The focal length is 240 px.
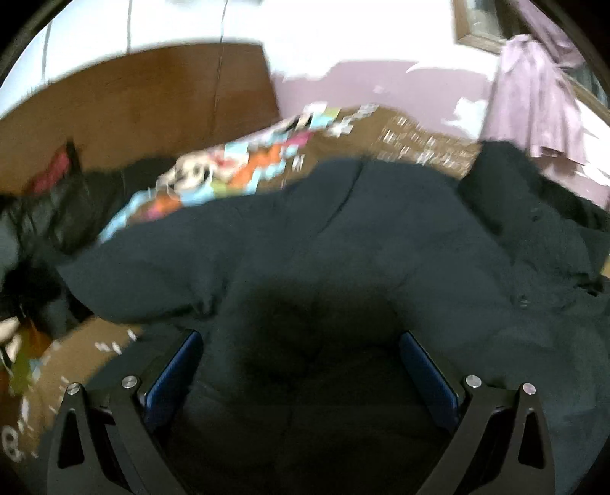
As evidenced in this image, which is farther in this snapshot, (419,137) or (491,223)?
(419,137)

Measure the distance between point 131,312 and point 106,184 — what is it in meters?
0.403

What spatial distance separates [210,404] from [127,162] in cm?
75.8

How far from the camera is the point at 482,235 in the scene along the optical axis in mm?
156

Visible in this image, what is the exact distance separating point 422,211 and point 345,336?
11.7cm

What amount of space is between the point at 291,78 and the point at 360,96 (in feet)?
1.188

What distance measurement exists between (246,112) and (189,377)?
1036mm

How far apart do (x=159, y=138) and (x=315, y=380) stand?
0.817 meters

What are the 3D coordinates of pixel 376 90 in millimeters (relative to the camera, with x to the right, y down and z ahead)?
(309, -714, 720)

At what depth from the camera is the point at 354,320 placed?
121mm

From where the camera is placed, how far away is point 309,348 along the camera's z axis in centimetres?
11.6

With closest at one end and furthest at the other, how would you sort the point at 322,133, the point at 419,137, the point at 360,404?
the point at 360,404 < the point at 419,137 < the point at 322,133

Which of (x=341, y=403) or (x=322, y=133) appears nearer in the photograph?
(x=341, y=403)

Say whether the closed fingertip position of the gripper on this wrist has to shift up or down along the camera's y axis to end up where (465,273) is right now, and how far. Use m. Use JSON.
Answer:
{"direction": "up", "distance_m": 0.031}

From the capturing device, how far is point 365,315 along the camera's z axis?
0.122 m

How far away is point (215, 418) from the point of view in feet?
0.263

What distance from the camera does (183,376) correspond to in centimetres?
8.6

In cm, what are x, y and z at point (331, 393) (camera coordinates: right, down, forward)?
(1.4, 5.9, 9.7)

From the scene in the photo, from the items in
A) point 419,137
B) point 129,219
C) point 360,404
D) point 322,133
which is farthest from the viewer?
point 322,133

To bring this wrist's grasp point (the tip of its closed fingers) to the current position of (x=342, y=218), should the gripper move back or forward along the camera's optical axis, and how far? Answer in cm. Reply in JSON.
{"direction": "forward", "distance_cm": 3.1}

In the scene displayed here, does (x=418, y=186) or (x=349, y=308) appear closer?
(x=349, y=308)

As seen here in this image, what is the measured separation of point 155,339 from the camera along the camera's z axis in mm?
130

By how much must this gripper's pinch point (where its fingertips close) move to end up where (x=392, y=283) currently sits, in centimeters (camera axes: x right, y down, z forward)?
(5.3, -2.6, 0.1)

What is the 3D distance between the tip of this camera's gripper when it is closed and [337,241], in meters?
0.060

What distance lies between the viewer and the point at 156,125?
55.3 cm

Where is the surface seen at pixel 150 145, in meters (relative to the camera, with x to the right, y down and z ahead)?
(-0.480, -0.384, 0.566)

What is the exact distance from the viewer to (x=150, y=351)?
0.119 m
